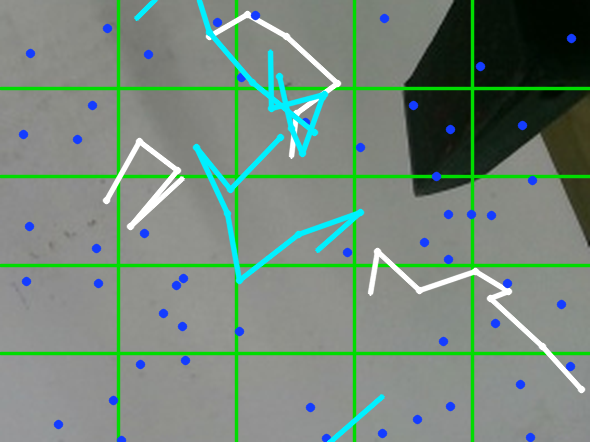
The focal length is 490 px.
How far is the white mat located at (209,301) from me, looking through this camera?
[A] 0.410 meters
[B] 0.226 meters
[B] 0.226 meters
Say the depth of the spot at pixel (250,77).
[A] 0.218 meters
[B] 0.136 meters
[A] 0.218 meters
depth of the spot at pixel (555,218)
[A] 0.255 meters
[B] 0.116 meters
[A] 0.255 meters
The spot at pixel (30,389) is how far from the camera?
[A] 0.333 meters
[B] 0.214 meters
[B] 0.214 meters
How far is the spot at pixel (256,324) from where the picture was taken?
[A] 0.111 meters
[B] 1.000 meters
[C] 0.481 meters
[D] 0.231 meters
[D] 0.231 meters
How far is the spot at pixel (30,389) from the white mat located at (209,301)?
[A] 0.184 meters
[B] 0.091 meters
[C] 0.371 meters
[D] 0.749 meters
[B] 0.091 meters
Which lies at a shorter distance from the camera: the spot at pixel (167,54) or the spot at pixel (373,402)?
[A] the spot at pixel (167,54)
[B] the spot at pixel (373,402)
[A] the spot at pixel (167,54)
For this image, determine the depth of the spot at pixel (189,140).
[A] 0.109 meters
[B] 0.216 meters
[B] 0.216 meters
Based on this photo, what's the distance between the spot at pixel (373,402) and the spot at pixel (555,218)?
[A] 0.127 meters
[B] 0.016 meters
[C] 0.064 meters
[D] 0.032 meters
[A] 0.127 meters
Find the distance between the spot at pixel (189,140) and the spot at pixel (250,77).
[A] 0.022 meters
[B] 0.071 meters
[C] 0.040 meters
[C] 0.040 meters
